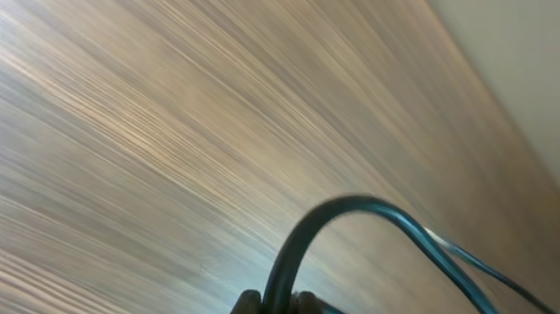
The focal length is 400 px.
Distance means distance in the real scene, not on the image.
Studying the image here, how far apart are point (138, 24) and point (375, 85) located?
0.29m

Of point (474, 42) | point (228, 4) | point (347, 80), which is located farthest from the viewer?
point (474, 42)

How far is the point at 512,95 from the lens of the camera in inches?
24.42

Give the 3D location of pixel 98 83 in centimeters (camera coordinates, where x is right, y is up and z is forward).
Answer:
(-15.7, 6.4, 34.6)

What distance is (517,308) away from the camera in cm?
72.4

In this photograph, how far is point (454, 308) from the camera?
24.60 inches

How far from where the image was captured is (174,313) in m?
0.39

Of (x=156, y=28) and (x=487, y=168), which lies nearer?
(x=156, y=28)

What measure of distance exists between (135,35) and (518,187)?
2.186ft

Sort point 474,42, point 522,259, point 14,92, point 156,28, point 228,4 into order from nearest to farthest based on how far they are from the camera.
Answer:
1. point 14,92
2. point 156,28
3. point 228,4
4. point 474,42
5. point 522,259

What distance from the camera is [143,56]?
1.197ft

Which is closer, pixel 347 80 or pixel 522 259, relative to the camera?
pixel 347 80

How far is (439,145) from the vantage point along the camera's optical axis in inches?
22.93

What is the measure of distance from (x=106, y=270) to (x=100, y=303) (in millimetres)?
31

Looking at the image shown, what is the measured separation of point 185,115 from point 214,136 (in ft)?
0.12

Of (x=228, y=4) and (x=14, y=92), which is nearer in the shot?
(x=14, y=92)

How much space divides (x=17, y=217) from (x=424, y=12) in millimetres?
530

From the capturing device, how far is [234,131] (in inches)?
16.32

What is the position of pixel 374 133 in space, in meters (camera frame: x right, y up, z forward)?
(0.121, 0.030, 0.515)

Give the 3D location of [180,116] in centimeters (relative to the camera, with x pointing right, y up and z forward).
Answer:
(-9.5, 3.9, 38.5)

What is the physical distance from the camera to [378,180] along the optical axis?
0.52 metres

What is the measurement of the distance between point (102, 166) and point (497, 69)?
0.55m

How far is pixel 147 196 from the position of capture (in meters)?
0.37
